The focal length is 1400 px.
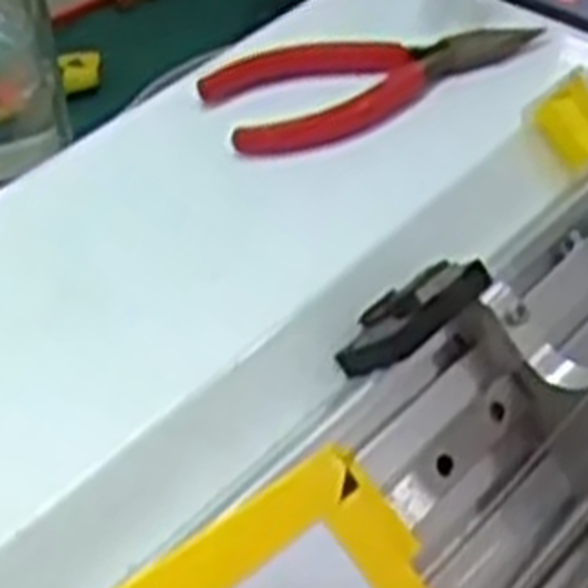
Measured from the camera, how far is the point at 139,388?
393 millimetres

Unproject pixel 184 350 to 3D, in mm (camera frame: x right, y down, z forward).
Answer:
(-31, 16, 404)

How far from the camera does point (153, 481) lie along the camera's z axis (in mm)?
376

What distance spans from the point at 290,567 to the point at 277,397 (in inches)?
3.06

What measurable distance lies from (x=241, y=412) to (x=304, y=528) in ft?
0.23

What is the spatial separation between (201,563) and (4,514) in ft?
0.20

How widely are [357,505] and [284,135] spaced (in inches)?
6.49

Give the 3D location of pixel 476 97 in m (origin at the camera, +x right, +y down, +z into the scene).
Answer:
(0.063, -0.068, 0.483)

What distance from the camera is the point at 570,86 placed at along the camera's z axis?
459 millimetres

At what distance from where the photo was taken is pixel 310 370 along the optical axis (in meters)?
0.41

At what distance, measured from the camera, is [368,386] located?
39.0 centimetres

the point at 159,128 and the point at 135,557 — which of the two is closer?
the point at 135,557

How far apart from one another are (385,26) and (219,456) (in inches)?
8.24

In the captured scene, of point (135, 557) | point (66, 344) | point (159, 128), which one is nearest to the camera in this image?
point (135, 557)

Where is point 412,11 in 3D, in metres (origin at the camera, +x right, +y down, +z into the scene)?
(0.044, -0.105, 0.517)

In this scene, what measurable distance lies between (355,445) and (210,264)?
0.238 ft

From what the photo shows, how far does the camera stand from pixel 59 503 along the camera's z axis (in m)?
0.36

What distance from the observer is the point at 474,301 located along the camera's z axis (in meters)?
0.40

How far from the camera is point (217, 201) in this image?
0.44 m

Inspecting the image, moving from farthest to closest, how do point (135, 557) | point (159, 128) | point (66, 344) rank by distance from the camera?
point (159, 128)
point (66, 344)
point (135, 557)

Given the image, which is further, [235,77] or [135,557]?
[235,77]

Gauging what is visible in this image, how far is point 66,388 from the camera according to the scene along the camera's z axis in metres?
0.39
